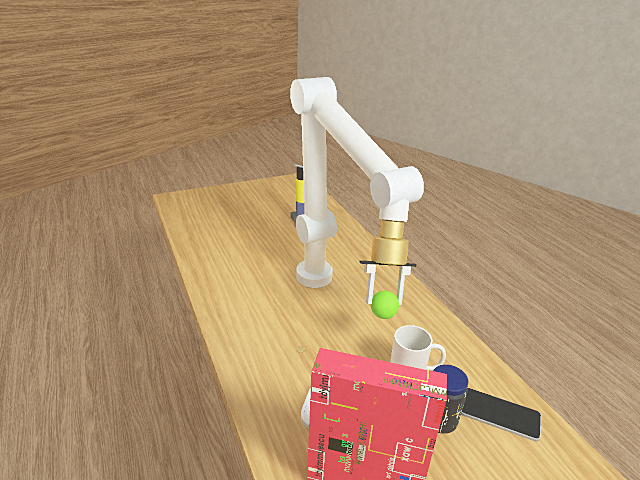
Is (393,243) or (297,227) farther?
(297,227)

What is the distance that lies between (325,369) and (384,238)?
38.2 centimetres

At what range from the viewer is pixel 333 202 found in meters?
1.773

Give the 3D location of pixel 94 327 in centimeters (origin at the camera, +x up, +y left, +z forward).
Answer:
(-40.6, 104.7, 221.9)

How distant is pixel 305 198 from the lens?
1226 millimetres

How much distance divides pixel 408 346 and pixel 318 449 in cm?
36.1

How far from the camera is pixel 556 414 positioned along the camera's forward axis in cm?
99.0

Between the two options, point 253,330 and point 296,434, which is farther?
point 253,330

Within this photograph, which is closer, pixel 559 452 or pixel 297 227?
pixel 559 452

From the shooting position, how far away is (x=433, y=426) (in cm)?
69.5

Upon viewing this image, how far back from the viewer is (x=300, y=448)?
900 millimetres

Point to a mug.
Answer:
(414,342)

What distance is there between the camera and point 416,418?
0.696 m

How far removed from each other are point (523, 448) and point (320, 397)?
0.465m

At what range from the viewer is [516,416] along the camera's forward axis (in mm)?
971

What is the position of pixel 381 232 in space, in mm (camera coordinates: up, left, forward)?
(16, -131, 1019)

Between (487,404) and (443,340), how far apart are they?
202 mm

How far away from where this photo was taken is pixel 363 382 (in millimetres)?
686

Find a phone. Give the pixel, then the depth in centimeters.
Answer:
(502, 414), 97.4 centimeters
